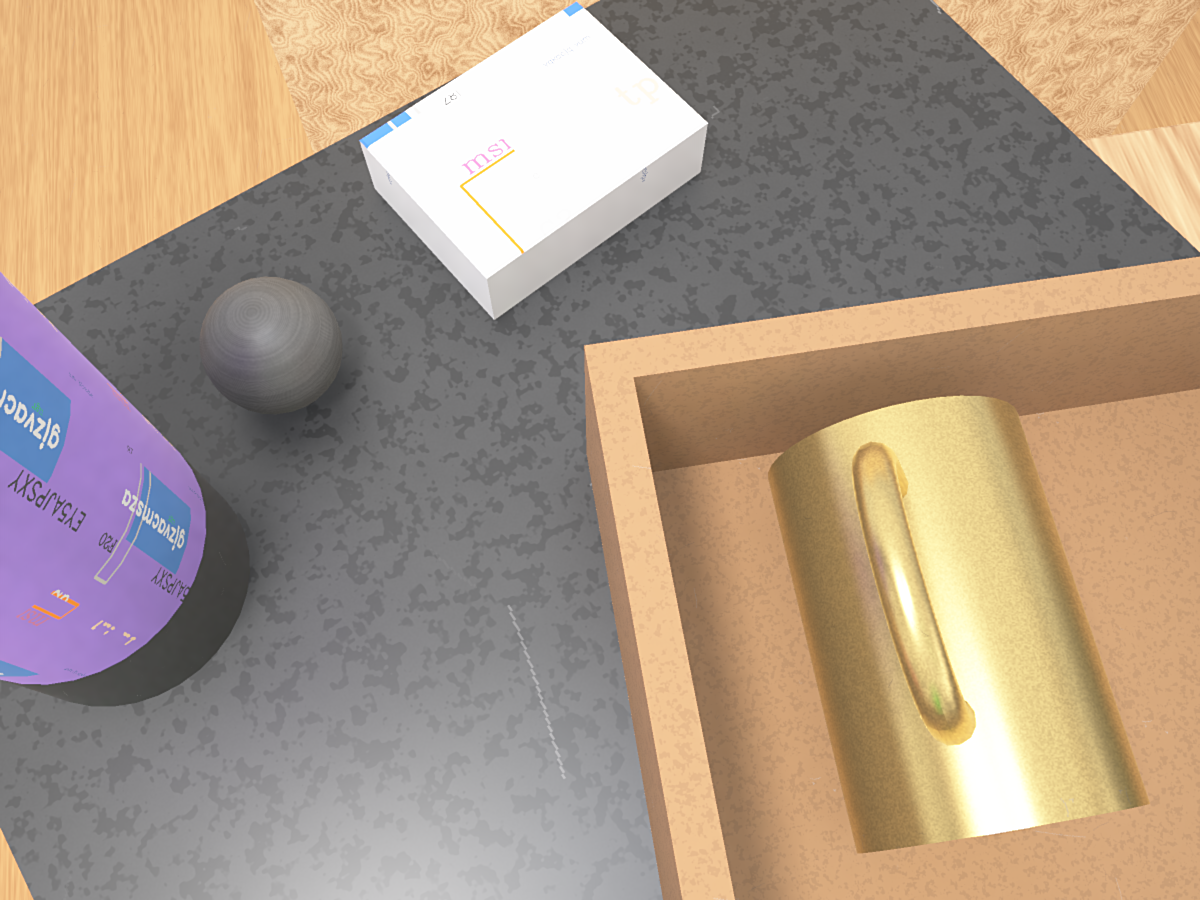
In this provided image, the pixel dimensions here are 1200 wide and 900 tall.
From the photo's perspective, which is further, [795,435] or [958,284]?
[958,284]

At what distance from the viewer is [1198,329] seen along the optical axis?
11.82 inches

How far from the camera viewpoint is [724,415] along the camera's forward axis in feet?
0.99

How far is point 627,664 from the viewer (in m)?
0.29

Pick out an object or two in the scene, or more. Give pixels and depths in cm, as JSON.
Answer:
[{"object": "mug", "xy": [987, 613], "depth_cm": 24.8}, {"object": "ball", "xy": [270, 345], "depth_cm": 31.1}]

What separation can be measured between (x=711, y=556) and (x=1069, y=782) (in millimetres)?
122

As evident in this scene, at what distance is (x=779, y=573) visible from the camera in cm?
32.4

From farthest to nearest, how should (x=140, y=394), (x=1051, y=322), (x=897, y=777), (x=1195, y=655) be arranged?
1. (x=140, y=394)
2. (x=1195, y=655)
3. (x=1051, y=322)
4. (x=897, y=777)

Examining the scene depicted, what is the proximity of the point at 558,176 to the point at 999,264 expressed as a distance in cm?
15.6

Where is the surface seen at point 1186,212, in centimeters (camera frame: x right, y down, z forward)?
(20.9, -8.5, 37.7)

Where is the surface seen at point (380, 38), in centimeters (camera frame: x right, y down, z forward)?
(-13.4, -25.2, 64.6)

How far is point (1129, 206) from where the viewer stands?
14.85 inches

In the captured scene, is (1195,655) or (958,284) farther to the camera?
(958,284)

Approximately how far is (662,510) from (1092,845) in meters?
0.15

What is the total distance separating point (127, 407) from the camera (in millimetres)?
254

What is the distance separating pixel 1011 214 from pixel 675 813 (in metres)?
0.26

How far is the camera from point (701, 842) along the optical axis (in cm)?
22.7

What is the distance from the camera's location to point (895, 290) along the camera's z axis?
36.4 cm
